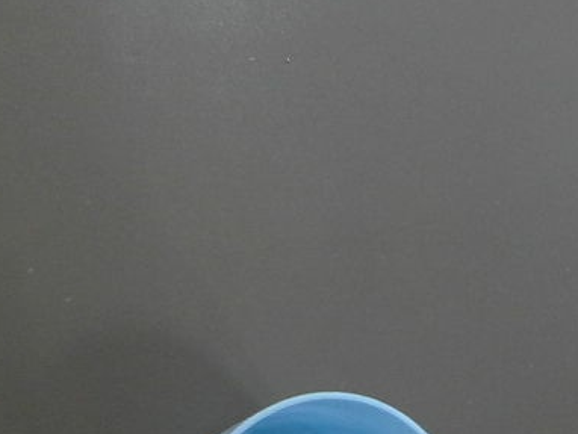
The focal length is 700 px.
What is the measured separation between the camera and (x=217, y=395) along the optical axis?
0.25m

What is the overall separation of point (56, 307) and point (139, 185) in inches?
2.01

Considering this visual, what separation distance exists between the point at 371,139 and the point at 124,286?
0.381 ft

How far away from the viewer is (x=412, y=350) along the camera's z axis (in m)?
0.28

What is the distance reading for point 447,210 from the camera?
0.977 feet

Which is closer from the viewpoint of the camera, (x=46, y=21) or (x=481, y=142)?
(x=46, y=21)

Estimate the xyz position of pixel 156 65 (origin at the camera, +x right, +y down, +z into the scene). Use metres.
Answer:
(-0.052, -0.059, 0.277)

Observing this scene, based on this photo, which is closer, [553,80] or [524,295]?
[524,295]

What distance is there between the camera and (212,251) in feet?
0.87

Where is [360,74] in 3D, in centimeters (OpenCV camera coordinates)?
(3.1, -6.2, 30.3)

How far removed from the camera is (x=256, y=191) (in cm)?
27.6

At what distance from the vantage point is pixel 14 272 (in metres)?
0.24

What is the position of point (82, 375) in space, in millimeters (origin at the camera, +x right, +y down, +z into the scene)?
(-68, 52, 243)

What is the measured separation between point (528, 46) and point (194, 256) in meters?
0.20

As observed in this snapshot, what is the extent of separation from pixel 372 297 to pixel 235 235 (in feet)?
0.20

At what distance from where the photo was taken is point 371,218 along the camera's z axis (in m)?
0.29

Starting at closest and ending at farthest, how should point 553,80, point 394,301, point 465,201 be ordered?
point 394,301
point 465,201
point 553,80

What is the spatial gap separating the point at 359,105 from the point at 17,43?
13.6 centimetres

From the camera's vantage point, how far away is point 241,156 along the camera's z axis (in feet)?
0.91

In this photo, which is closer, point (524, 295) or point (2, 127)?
point (2, 127)

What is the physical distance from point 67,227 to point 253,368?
0.270ft

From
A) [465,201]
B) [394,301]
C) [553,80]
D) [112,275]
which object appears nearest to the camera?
[112,275]

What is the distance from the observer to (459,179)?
303 mm
